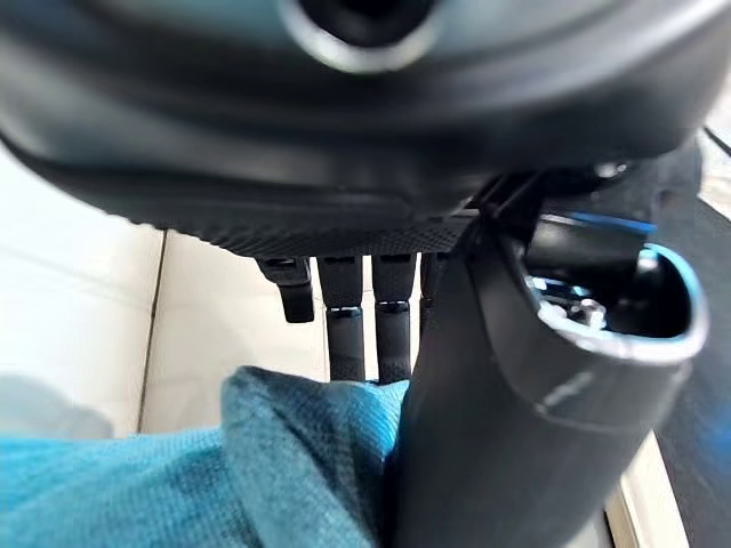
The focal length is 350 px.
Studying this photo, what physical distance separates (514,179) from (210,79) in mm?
51

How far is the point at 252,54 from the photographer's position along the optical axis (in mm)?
44

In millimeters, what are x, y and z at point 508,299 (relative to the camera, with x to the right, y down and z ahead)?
(20, 2, 56)

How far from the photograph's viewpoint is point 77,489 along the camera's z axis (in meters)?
0.08

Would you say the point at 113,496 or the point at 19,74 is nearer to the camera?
the point at 19,74

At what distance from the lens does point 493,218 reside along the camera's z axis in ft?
0.22

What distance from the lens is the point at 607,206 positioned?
0.06 m

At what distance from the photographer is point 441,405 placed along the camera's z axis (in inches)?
2.70

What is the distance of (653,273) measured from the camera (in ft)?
0.21

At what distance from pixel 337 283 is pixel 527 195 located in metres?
0.09

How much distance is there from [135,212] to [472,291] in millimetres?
62

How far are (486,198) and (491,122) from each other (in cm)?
2.0

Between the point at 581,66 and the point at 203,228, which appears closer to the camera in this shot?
the point at 581,66

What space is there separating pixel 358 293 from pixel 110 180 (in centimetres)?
10.3

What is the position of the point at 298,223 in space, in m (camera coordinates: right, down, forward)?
(-0.016, -0.012, 0.067)

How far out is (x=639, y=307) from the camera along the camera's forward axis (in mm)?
65

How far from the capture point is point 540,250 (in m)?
0.07

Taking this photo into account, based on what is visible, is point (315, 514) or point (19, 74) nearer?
point (19, 74)

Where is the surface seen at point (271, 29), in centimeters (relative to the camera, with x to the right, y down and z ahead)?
(-1.3, -3.1, 4.2)

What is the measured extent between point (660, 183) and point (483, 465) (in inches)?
2.34

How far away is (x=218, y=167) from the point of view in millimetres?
54
